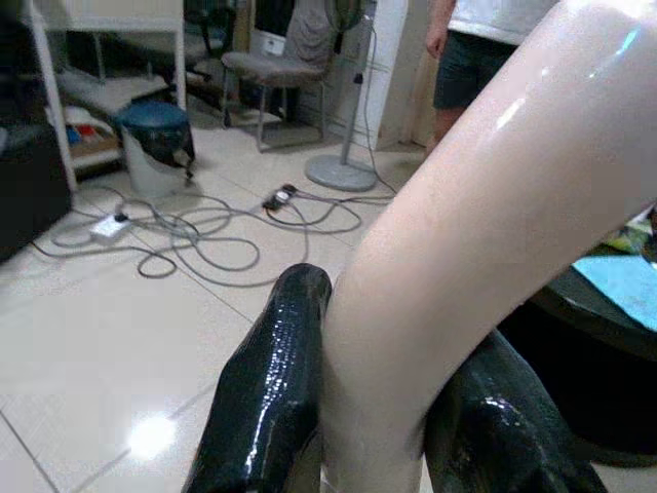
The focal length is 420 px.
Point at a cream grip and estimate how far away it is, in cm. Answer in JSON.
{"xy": [482, 257], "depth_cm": 5.5}
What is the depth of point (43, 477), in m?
0.725
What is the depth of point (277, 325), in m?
0.062
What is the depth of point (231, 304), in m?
1.081
